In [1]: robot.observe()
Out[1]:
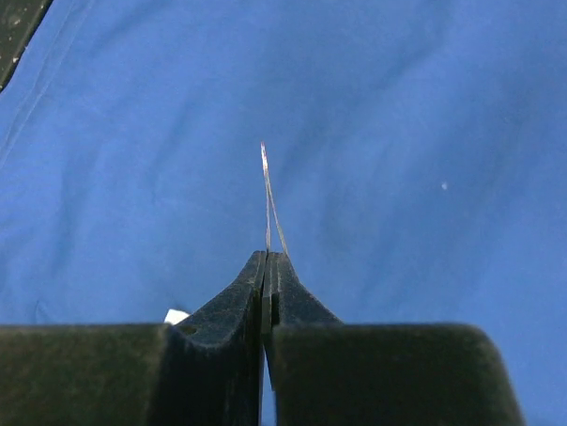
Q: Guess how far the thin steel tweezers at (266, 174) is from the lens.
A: Close to 9.2 inches.
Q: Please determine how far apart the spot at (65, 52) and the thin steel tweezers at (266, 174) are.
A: It's about 6.0 inches.
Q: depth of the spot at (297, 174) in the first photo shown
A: Estimated at 9.2 inches.
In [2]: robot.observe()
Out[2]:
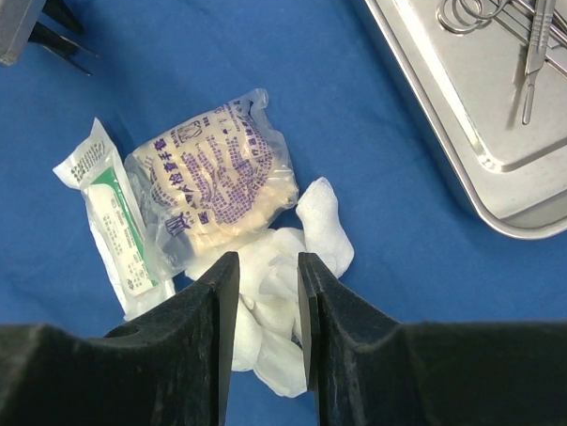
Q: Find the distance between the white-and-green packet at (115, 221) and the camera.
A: 9.2 inches, roughly.
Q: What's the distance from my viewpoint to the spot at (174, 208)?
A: 8.0 inches or so.
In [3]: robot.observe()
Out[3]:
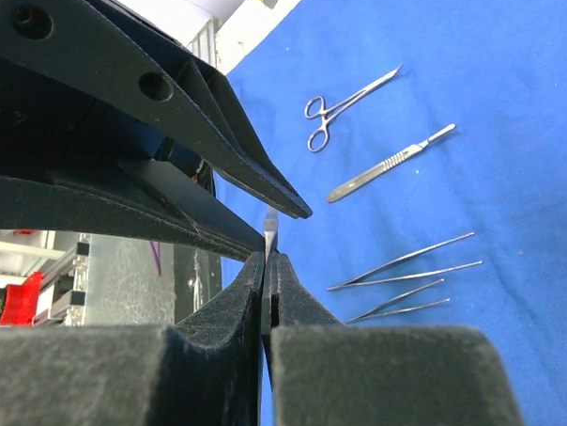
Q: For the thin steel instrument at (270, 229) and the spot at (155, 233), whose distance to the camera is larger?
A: Farther: the thin steel instrument at (270, 229)
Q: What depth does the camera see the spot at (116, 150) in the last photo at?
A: I'd estimate 5.6 inches.
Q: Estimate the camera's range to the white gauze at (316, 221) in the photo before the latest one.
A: The depth is 8.2 inches.
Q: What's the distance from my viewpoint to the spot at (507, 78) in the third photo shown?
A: 10.5 inches, roughly.
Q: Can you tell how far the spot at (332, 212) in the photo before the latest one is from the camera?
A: Close to 8.4 inches.
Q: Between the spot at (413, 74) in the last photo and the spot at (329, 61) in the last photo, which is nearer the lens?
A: The spot at (413, 74) in the last photo is in front.
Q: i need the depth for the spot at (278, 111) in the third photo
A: Maybe 17.9 inches.
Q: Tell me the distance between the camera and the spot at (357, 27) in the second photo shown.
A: That's 9.2 inches.
